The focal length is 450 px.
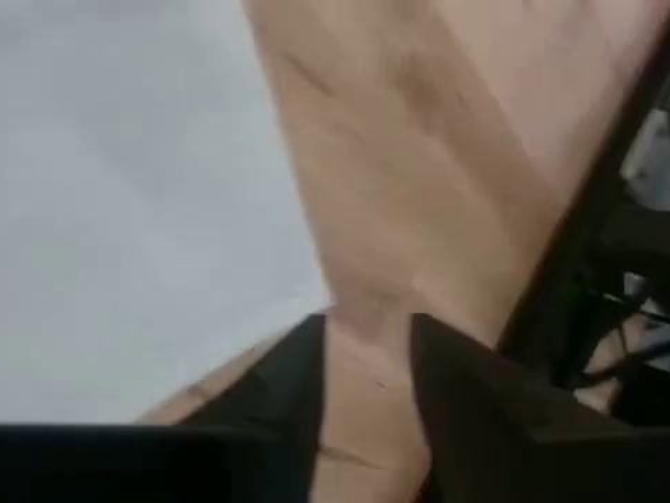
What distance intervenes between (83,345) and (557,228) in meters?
0.25

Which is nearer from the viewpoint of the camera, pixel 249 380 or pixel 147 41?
pixel 249 380

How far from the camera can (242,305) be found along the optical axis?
0.16 meters

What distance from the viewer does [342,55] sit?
16.4 cm

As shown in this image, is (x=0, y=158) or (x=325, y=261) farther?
(x=325, y=261)

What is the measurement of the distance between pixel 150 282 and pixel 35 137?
0.168 ft

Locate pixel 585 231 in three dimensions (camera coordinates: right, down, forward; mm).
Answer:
(141, -11, 258)

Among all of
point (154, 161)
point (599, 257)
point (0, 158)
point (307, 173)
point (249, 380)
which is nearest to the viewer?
point (249, 380)

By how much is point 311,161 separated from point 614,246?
18.5 cm

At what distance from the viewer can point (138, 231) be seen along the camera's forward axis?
0.14 metres

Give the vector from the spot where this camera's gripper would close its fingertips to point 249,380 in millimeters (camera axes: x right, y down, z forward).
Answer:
(-21, 1, -40)

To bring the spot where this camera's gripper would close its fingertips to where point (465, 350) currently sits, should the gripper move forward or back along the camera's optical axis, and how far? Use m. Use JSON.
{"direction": "back", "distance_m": 0.026}

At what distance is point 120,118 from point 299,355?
9.3 cm

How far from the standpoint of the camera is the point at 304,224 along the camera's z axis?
17.0 cm

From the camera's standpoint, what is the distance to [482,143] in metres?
0.22

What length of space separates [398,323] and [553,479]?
0.16m

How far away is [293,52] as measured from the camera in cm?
15.3

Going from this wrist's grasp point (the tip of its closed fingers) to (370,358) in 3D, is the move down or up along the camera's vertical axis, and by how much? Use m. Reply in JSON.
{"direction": "down", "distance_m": 0.029}

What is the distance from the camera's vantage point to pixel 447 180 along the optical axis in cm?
20.7

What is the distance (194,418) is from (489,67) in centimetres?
20.3

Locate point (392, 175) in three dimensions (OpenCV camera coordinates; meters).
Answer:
(0.024, -0.031, 0.189)

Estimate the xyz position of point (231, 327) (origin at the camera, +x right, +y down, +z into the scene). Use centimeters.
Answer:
(-3.7, 2.7, 16.1)

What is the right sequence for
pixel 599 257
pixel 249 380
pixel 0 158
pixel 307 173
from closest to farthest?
pixel 249 380 < pixel 0 158 < pixel 307 173 < pixel 599 257

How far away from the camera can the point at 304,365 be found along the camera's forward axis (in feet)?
0.25

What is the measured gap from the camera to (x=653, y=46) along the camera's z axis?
0.29m

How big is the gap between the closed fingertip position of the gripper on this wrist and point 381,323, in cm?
9.4

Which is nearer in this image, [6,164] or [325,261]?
[6,164]
